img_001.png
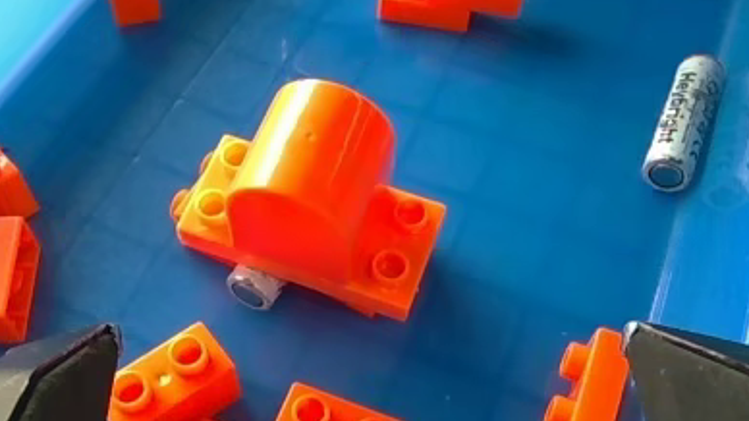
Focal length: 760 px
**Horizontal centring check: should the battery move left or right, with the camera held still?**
left

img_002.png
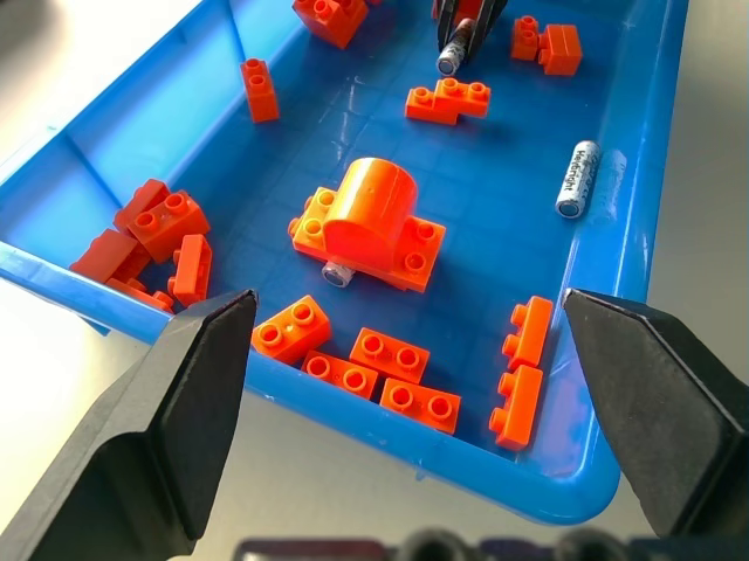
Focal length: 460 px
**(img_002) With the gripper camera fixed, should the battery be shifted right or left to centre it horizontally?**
left

